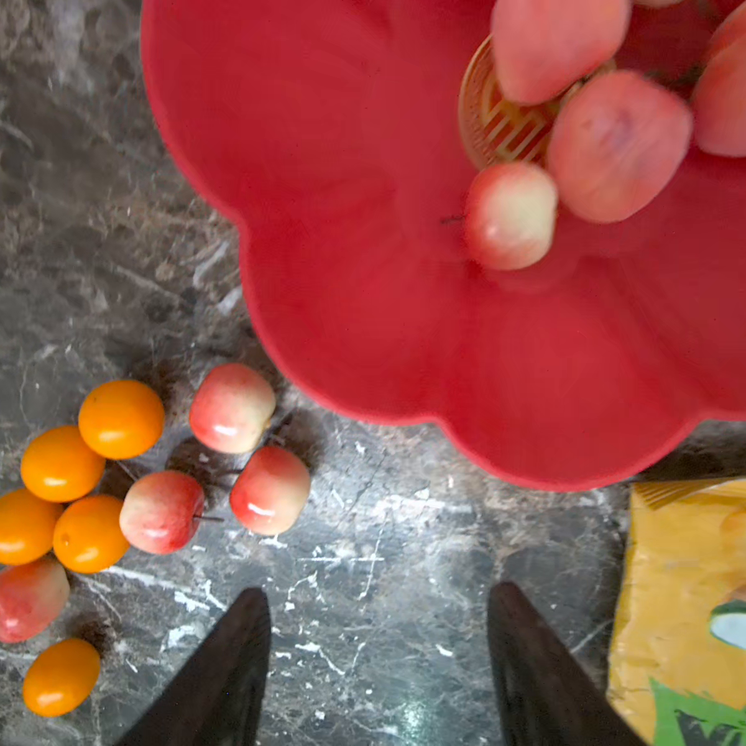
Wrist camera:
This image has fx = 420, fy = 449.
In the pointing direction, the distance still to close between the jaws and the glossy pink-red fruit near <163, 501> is 7.7 centimeters.
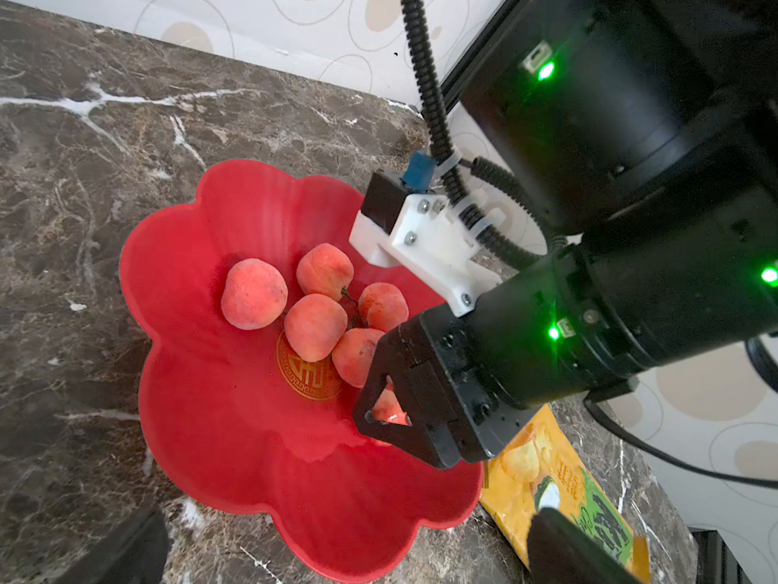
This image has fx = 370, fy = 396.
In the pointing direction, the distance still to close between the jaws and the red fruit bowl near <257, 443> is 9.9 centimeters.
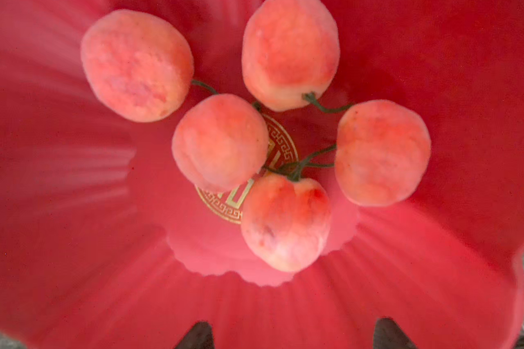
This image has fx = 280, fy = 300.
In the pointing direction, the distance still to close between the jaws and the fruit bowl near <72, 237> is 5.2 centimeters.
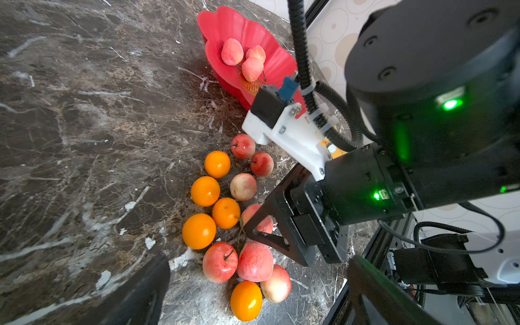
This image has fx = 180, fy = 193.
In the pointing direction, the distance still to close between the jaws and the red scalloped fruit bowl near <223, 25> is 35.9 centimeters.
